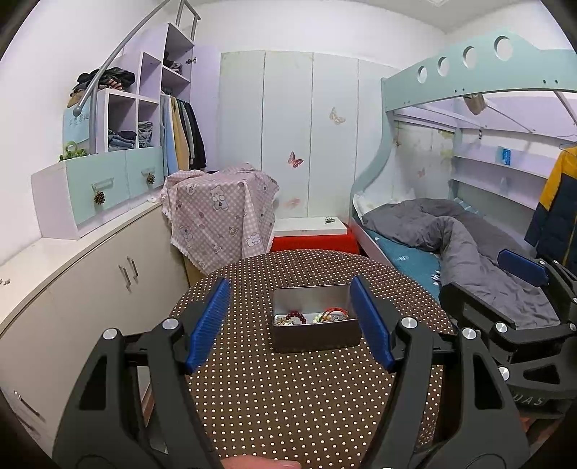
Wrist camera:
Prompt: What's the depth to the spot at pixel (273, 328)? Tell me briefly.
Response: Roughly 289 mm.

Prompt: What's the depth to the spot at pixel (367, 64)? Tell me briefly.
Response: Roughly 1458 mm.

Prompt: What's the depth to the spot at pixel (350, 363)? Tell me briefly.
Response: Roughly 280 mm.

Prompt: What's the depth to the spot at pixel (338, 392)? Tell me briefly.
Response: Roughly 233 mm.

Prompt: What's the depth to the spot at pixel (284, 304)? Tell me briefly.
Response: Roughly 381 mm.

Prompt: What's the depth to the spot at pixel (294, 153)? Tell me briefly.
Response: Roughly 1717 mm.

